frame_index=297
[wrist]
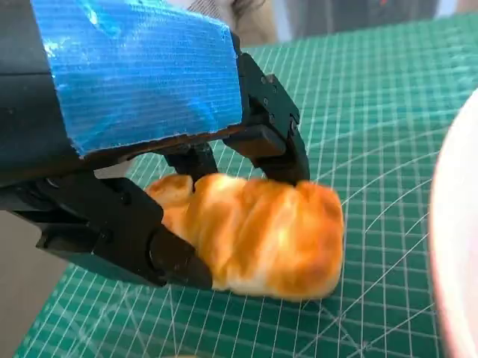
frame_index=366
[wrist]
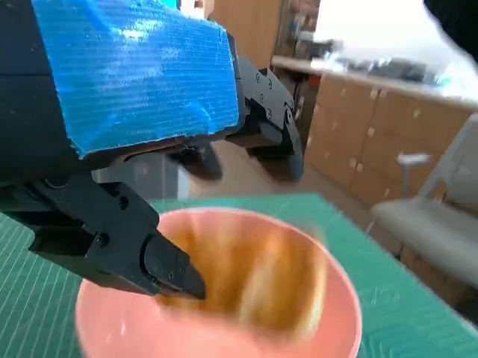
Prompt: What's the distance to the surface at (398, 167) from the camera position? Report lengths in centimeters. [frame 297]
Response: 17.9cm

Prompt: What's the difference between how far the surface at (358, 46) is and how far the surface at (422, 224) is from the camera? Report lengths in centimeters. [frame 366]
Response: 133.5cm

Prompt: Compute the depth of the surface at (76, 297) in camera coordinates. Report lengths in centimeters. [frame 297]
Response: 18.7cm

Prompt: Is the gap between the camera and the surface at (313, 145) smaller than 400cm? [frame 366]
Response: yep

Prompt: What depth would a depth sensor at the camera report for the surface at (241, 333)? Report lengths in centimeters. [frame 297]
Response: 14.5cm

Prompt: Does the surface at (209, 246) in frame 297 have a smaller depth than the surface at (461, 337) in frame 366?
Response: yep

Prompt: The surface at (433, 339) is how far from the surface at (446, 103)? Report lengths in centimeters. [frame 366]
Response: 155.7cm

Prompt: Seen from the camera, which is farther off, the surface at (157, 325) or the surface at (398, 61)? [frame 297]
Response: the surface at (398, 61)

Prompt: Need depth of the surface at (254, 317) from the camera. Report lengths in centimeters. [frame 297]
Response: 14.8cm

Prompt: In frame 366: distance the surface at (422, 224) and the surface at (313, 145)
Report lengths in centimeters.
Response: 147.8cm

